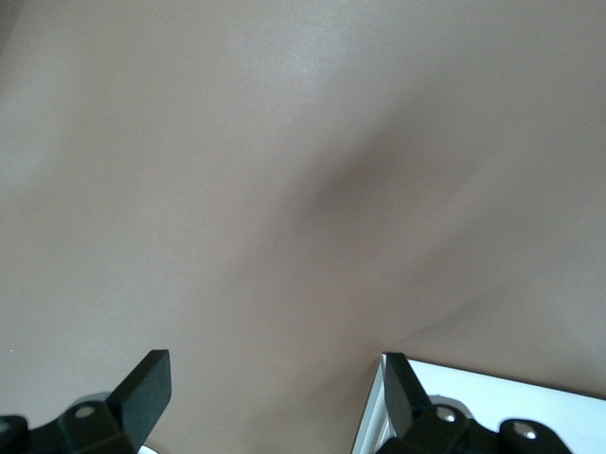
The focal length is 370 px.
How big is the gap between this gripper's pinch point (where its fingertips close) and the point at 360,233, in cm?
28.2

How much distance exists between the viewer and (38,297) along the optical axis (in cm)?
50.8

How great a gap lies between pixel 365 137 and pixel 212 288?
269 mm

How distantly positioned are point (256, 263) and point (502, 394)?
36.5cm

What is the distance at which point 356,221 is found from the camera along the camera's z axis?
0.42 metres

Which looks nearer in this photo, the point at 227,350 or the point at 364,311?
the point at 364,311

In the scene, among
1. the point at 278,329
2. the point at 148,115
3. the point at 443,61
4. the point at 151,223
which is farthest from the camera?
the point at 278,329

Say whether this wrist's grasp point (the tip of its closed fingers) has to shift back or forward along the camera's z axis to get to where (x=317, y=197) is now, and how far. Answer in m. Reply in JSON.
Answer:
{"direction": "forward", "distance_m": 0.254}

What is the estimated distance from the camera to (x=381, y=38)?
1.150 feet

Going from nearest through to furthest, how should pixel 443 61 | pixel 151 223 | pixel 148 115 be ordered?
1. pixel 443 61
2. pixel 148 115
3. pixel 151 223

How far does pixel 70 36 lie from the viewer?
1.226ft

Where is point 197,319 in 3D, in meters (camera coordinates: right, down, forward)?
(-0.147, 0.124, 0.499)

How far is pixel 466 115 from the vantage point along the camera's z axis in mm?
370

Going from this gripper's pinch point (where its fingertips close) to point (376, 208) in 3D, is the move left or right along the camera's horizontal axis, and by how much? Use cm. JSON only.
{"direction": "right", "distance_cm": 9.1}

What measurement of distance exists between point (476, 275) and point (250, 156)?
30.1 cm

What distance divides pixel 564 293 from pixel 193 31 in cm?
51.1

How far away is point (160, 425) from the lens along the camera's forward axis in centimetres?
58.7

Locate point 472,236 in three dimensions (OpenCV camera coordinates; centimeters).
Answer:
(19.3, 1.0, 42.0)

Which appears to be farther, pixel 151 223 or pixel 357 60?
pixel 151 223

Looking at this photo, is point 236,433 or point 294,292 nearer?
point 294,292

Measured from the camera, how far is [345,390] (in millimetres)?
525

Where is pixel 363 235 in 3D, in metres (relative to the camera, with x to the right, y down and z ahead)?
(0.068, 0.008, 0.430)

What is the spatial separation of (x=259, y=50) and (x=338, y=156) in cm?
13.3

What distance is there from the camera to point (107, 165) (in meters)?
0.42

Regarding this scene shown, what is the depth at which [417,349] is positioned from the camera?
487 millimetres

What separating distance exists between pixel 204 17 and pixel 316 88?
0.422ft

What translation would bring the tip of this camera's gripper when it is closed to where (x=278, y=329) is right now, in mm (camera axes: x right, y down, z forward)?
(-25, 77, 331)
